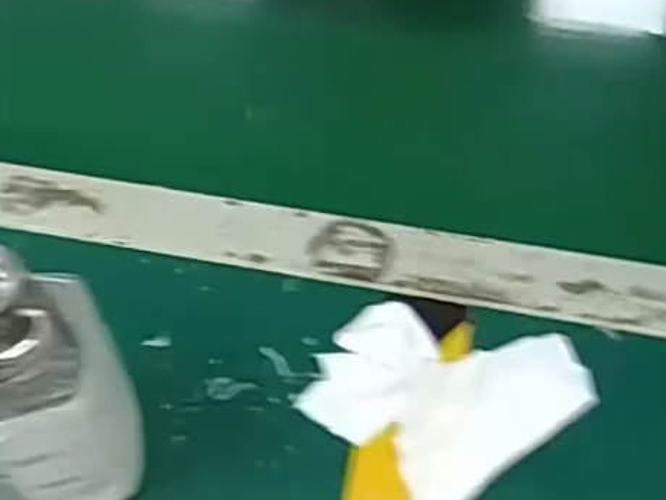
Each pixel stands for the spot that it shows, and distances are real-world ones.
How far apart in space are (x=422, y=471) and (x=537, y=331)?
9.2cm

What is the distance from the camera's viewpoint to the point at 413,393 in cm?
37.0

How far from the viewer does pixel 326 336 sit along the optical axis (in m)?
0.392

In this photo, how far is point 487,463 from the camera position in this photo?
1.154 ft

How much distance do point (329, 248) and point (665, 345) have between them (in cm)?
15.6

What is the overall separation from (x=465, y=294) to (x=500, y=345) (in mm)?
30

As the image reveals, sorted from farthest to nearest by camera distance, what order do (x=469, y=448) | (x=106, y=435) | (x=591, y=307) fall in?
(x=591, y=307) > (x=469, y=448) > (x=106, y=435)

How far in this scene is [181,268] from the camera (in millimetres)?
419

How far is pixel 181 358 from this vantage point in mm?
385

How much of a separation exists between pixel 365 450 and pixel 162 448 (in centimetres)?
8.2

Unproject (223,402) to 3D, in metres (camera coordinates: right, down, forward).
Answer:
(-0.046, 0.064, 0.374)

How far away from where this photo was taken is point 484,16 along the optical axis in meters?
1.218

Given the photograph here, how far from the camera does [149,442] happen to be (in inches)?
14.14

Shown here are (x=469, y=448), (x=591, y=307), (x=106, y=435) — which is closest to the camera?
(x=106, y=435)

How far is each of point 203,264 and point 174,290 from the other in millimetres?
21

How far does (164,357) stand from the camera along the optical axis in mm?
386

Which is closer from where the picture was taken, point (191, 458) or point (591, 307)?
point (191, 458)

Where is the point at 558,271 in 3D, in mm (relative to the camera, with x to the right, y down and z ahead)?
(106, 10, 424)

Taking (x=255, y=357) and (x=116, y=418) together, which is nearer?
(x=116, y=418)

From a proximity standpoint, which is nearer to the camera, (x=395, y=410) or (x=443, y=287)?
(x=395, y=410)

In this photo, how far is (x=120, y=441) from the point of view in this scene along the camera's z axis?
1.088 feet

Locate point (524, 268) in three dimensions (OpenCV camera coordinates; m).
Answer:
(0.091, 0.009, 0.424)

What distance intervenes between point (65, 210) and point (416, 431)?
0.209 meters
